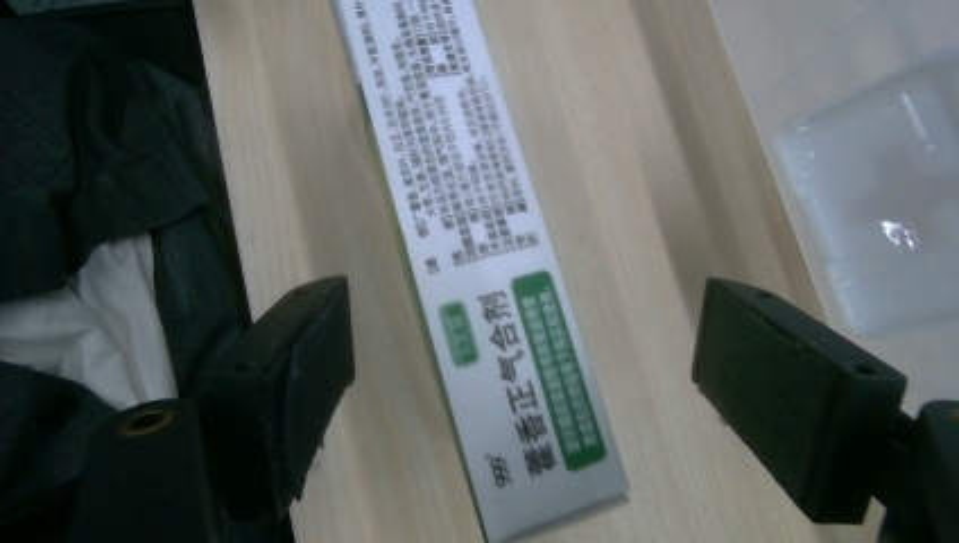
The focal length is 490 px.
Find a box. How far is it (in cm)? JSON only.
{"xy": [487, 247], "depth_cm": 9.1}
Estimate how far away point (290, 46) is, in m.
0.194
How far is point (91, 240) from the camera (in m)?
0.241
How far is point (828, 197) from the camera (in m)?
0.143
